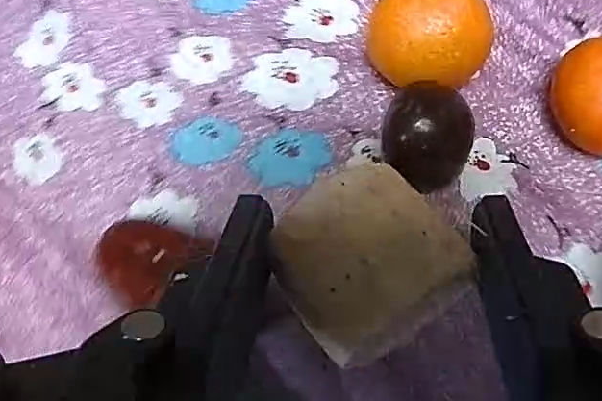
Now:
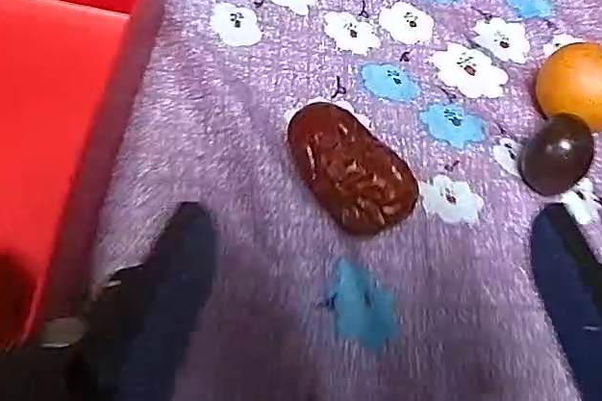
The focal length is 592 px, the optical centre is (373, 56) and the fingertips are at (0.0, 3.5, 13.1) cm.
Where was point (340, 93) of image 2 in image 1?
[158, 182]
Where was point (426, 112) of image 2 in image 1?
[256, 158]
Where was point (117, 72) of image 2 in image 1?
out of view
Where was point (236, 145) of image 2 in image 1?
[73, 300]
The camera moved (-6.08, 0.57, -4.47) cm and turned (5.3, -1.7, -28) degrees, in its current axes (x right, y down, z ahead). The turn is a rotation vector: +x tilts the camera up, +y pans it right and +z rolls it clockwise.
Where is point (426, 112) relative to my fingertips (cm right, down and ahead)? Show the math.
Match in image 1: (256, 158)
Lens distortion: small
Without the rotation = (256, 158) rotated by (-5.3, 1.7, 28) degrees = (224, 148)
Parallax in x = 224 - 426 = -202 px
Pixels from centre = 224 - 373 = -149 px
Depth = (focal length * move right - pixels from centre * move ahead) / parallax = (592 * (-6.08) - (-149) * (-4.47)) / (-202) = (-3599.36 - 666.03) / (-202) = -4265.39 / (-202) = 21.1 cm
Right of the camera = (x - centre x) * depth / focal length = (426 - 373) * 21.1 / 592 = 1.9 cm
Down from the camera = (y - centre y) * depth / focal length = (112 - 56) * 21.1 / 592 = 2.0 cm
Offset = (right, down, depth) - fingertips = (1.9, 2.0, 21.1) - (0.0, 3.5, 13.1) = (1.9, -1.5, 8.0) cm
Is that point where the fingertips would close? no
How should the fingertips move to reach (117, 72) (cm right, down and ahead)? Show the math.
Match in image 1: out of view, so can't triangulate
Depth ~ 15.9 cm
Right of the camera ~ -7.4 cm
Down from the camera ~ 0.5 cm
Offset = (right, down, depth) - fingertips = (-7.4, 0.5, 15.9) - (0.0, 3.5, 13.1) = (-7.4, -3.0, 2.8) cm
Is that point where the fingertips would close? no
